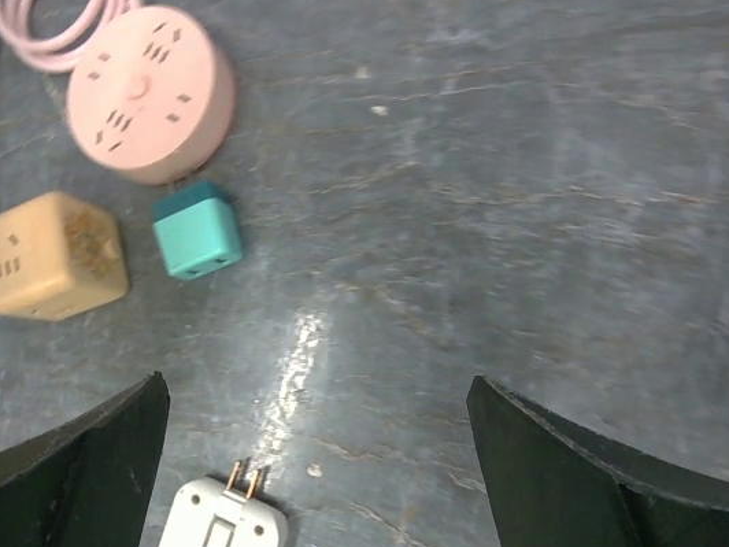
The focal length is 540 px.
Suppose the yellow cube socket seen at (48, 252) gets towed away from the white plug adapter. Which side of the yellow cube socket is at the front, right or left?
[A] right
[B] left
B
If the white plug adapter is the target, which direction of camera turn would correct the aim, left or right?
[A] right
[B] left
B
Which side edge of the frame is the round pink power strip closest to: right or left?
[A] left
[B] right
A
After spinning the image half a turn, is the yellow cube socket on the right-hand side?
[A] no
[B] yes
B
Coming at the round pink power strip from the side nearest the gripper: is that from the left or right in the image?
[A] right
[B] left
A
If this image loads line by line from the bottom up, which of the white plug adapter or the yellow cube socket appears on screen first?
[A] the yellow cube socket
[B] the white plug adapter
B
